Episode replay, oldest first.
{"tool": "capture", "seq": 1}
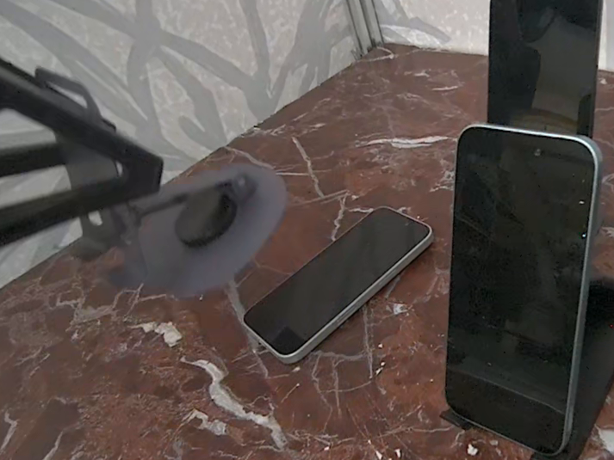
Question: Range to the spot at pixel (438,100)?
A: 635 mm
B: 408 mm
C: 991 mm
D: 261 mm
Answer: A

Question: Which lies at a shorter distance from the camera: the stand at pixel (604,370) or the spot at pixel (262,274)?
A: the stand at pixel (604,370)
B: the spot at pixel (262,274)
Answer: A

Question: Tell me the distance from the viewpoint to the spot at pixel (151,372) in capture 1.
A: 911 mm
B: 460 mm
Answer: B

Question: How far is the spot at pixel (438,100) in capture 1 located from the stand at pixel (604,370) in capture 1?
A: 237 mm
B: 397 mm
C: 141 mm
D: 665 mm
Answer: B

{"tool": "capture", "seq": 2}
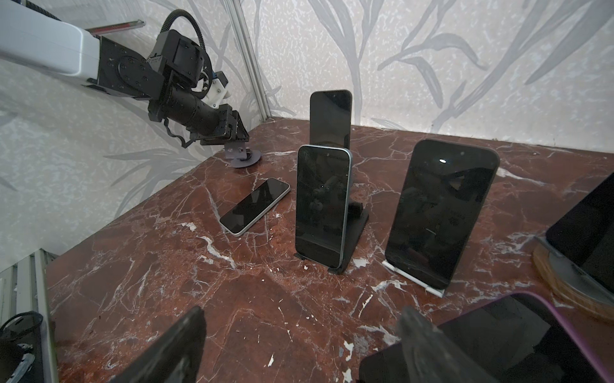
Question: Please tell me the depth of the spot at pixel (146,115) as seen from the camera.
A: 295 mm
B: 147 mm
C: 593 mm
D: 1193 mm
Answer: C

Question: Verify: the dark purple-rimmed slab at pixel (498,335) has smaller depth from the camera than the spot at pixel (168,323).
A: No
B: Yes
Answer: B

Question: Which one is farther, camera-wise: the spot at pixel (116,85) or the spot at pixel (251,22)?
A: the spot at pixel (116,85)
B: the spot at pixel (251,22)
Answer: B

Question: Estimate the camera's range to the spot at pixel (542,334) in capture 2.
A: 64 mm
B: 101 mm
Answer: B

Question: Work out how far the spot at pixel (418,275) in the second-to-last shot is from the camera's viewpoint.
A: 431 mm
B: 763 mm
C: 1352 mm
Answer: A

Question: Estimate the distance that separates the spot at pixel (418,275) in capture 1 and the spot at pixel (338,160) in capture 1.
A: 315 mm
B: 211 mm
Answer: B

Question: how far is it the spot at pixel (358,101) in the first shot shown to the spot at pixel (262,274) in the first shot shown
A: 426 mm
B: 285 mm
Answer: B

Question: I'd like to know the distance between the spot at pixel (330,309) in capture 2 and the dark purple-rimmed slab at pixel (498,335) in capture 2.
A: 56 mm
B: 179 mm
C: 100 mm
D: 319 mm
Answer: B

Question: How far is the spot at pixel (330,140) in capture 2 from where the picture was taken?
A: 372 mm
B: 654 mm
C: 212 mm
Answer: A

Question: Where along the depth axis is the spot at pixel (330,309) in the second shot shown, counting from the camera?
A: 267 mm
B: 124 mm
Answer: A

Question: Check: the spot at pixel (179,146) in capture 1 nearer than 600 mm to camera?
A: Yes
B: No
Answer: B

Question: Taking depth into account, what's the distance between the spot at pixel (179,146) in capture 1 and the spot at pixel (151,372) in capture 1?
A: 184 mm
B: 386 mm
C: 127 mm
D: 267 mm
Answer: B

